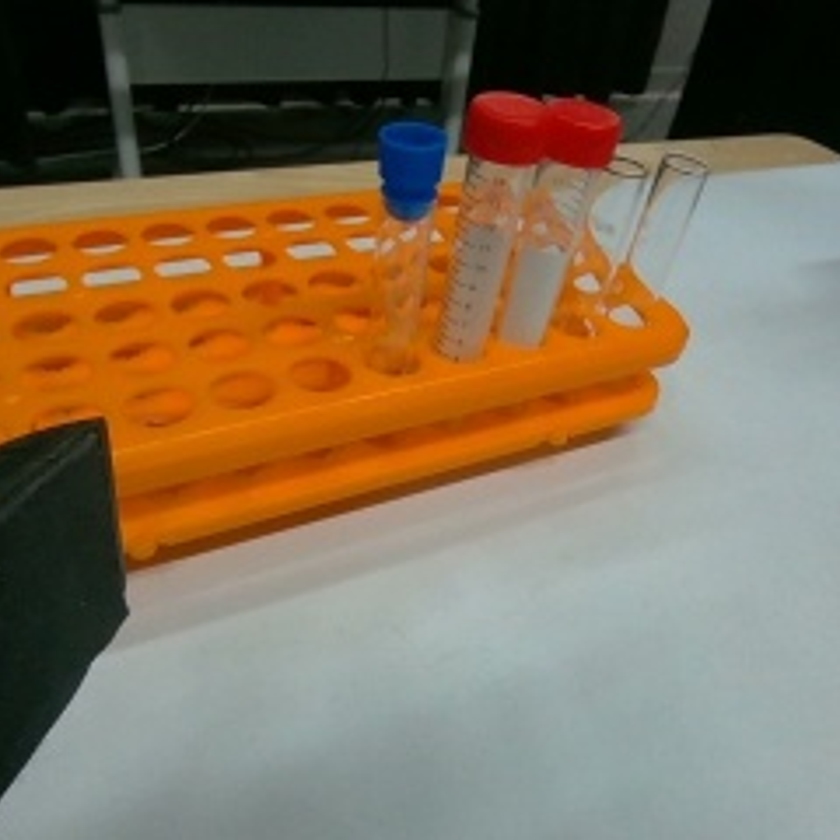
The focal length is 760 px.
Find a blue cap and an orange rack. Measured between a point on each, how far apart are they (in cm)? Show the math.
Blue cap: at (411, 141), depth ≈ 18.5 cm
Orange rack: at (176, 323), depth ≈ 22.8 cm
Offset in the image plane ≈ 8.1 cm
Depth offset = 22.8 − 18.5 = 4.3 cm
Distance = √(offset in the image plane² + depth offset²) = √(8.1² + 4.3²) = 9.2 cm
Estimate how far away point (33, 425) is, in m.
0.192
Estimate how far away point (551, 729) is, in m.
0.195
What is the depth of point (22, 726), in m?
0.069
